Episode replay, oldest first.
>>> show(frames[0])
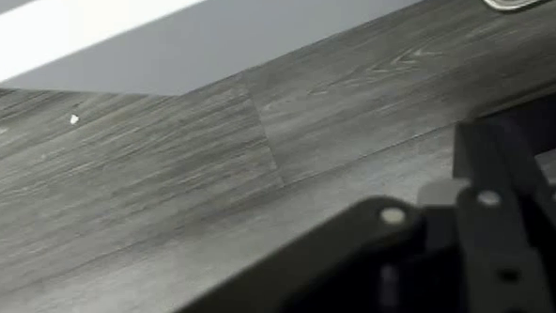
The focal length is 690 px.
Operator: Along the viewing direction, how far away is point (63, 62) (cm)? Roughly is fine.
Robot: 22
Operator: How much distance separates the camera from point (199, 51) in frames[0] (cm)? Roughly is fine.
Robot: 27
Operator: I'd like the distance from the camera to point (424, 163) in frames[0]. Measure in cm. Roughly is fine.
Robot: 100
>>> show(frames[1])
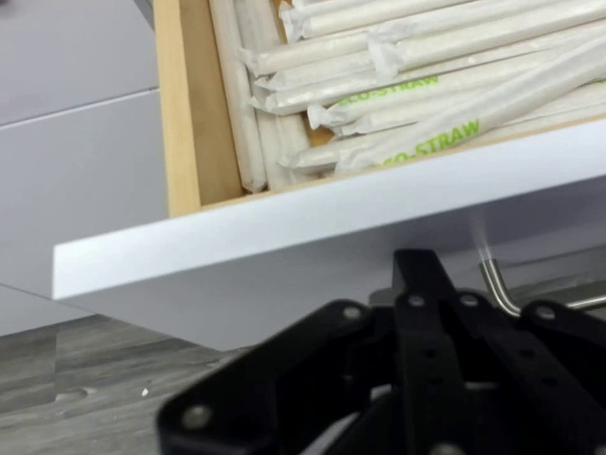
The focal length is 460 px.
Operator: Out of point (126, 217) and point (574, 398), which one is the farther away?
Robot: point (126, 217)
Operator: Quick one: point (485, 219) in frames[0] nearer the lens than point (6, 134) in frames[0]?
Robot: Yes.
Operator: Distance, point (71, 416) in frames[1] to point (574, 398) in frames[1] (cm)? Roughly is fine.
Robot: 112
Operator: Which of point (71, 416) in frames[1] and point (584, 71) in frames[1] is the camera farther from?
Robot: point (71, 416) in frames[1]
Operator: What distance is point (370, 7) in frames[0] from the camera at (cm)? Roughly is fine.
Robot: 30
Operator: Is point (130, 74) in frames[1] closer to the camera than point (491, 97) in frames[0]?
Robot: Yes.
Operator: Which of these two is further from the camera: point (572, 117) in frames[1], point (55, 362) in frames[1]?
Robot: point (55, 362) in frames[1]
